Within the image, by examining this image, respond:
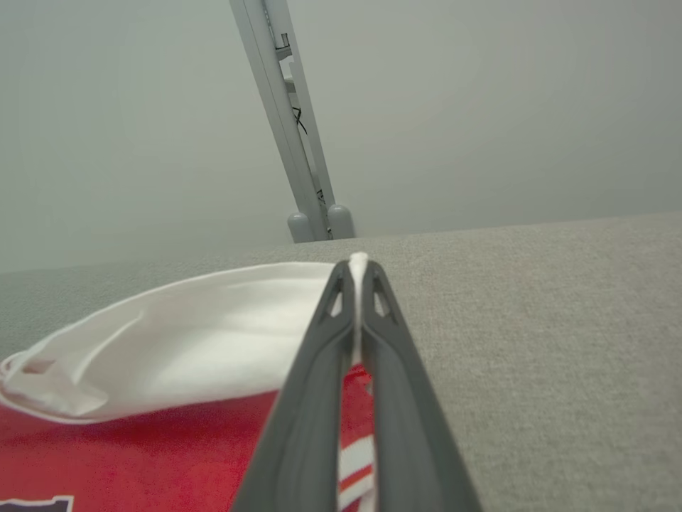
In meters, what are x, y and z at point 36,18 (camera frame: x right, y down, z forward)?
(-0.432, -0.336, 0.493)

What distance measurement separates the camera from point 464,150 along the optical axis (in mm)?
514

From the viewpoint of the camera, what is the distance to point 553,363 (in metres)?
0.16

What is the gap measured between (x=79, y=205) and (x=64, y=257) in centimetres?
17.9

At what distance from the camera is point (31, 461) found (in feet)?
0.53

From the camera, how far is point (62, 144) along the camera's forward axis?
0.61 metres

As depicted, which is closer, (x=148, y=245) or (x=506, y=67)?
(x=506, y=67)

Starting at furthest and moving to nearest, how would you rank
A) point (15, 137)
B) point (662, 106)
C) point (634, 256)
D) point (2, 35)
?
1. point (15, 137)
2. point (2, 35)
3. point (662, 106)
4. point (634, 256)

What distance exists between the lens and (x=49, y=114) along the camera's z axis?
0.58 meters

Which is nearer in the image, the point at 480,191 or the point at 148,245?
the point at 480,191

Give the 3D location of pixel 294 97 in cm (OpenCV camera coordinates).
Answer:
(-6.8, -23.3, 51.7)

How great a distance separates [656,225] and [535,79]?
0.29m

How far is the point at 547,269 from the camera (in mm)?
218

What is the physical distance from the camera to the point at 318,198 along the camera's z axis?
607 mm

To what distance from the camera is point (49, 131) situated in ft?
1.96

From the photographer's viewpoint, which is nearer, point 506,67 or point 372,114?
point 506,67

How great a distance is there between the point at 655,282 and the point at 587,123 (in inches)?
14.55

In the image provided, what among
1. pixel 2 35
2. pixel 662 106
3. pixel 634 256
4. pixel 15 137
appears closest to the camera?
pixel 634 256

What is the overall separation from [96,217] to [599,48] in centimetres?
86.3

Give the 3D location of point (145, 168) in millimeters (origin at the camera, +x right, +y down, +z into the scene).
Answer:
(-331, -149, 608)

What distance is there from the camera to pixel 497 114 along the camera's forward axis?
47.6 centimetres

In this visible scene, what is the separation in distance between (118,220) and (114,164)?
4.80 inches

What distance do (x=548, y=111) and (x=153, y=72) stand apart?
56.2 cm
